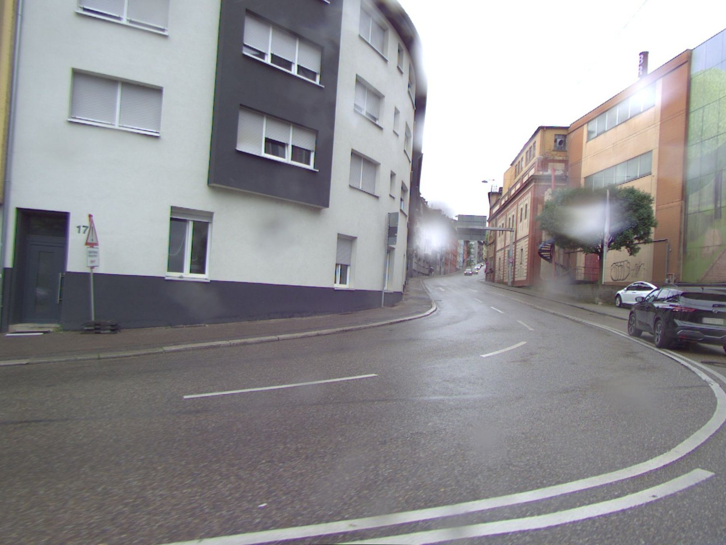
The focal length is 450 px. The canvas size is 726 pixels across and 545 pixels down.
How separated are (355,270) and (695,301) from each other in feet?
36.2

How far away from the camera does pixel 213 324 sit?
12.9m

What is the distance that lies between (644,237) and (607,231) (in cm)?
255

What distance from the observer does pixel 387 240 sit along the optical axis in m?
20.3

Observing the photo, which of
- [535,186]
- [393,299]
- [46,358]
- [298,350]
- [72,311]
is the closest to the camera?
[46,358]

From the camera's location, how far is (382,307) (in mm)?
18155

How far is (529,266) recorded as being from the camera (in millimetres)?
46901

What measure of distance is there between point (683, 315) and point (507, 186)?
53.6 meters

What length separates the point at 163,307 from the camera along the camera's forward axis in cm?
1284

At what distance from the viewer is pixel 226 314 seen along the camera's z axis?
1379cm

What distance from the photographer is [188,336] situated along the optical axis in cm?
1095

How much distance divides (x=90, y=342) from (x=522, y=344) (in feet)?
32.0

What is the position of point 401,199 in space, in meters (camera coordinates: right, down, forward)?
(2.07, -3.77, 23.94)

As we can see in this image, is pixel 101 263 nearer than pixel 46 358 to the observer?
No

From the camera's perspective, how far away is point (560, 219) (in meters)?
31.5

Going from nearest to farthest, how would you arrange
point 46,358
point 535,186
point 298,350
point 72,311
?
point 46,358
point 72,311
point 298,350
point 535,186

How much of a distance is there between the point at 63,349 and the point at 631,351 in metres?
12.2

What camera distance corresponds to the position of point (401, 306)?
1894 centimetres

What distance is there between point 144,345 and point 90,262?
10.3ft

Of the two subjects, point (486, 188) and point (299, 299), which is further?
point (486, 188)

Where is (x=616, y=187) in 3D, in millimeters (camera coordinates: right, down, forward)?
(18131, -5811, 32078)

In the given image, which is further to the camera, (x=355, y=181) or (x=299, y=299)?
(x=355, y=181)

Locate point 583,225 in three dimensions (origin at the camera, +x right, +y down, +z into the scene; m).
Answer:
(14.98, -3.07, 30.41)
